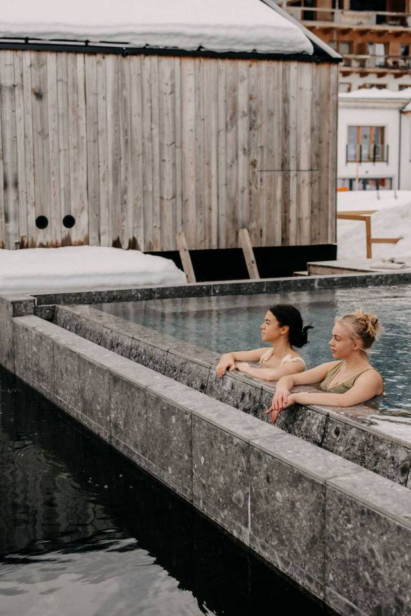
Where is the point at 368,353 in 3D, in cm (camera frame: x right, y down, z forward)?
(112, 31, 584)

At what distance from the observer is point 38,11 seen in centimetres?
1064

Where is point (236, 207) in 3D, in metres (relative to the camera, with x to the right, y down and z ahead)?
(0.42, -1.36, 11.47)

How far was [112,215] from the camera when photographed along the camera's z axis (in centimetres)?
1095

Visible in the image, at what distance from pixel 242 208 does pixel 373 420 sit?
779 centimetres

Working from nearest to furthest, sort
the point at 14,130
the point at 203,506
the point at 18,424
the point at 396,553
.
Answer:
the point at 396,553
the point at 203,506
the point at 18,424
the point at 14,130

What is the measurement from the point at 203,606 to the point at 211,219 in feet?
27.4

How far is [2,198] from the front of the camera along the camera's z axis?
10.5 metres

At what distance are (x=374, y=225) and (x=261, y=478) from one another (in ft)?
49.2

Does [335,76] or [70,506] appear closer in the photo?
[70,506]

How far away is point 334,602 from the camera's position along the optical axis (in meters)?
3.21

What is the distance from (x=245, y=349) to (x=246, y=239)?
5471 millimetres

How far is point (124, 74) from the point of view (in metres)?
10.8

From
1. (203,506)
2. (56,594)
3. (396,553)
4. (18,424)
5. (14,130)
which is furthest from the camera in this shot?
(14,130)

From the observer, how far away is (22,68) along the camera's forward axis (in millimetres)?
10367

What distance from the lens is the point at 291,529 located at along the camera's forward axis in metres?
3.44

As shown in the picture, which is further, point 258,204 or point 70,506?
point 258,204

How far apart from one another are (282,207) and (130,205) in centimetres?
215

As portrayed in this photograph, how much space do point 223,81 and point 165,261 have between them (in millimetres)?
2572

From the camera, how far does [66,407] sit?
614 centimetres

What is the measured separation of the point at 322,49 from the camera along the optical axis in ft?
38.1

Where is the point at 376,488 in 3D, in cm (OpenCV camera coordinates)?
(63, 66, 311)

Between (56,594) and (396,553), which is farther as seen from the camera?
(56,594)
